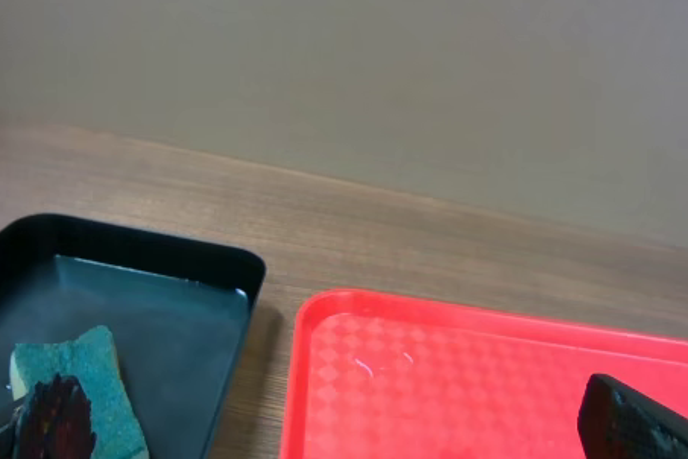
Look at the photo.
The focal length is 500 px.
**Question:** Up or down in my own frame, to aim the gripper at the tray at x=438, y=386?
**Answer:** Down.

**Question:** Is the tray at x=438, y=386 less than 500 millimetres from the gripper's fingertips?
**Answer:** Yep.

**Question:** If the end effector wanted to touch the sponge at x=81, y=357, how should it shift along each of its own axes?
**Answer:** 141 millimetres left, 110 millimetres down, 140 millimetres forward.

